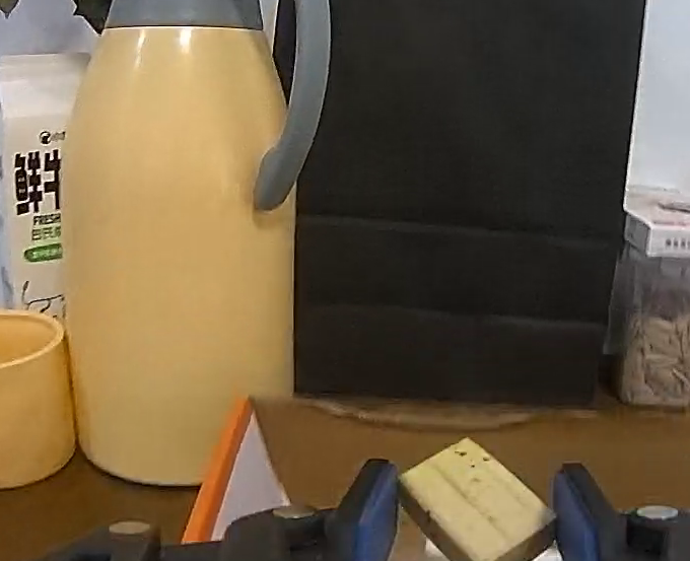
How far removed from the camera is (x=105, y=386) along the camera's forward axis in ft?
1.340

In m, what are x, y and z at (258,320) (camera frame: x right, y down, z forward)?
(-0.048, 0.021, 0.414)

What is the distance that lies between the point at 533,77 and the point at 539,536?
41.5cm

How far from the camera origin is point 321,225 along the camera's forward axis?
0.529 m

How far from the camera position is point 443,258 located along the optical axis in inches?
20.77

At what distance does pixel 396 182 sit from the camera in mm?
520

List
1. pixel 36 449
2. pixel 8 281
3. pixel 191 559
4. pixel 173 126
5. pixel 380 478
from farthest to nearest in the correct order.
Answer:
1. pixel 8 281
2. pixel 36 449
3. pixel 173 126
4. pixel 380 478
5. pixel 191 559

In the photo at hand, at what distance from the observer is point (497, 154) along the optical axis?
0.507m

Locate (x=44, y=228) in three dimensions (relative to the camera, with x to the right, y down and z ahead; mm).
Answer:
(-200, -34, 473)

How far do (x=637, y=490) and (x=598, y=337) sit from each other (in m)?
0.166

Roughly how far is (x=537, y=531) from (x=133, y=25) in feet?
1.110

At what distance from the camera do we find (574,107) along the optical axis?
0.489 meters

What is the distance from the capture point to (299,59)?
35.3cm

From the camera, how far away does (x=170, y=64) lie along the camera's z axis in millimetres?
372

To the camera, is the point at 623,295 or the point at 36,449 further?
the point at 623,295

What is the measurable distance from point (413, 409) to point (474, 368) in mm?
169

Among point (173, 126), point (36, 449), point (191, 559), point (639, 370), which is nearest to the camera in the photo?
point (191, 559)

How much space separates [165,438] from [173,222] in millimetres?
119

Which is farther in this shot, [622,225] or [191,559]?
[622,225]

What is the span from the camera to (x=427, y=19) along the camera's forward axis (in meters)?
0.494

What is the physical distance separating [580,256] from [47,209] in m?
0.366

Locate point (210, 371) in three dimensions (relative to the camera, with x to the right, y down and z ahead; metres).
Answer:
(-0.073, 0.048, 0.403)
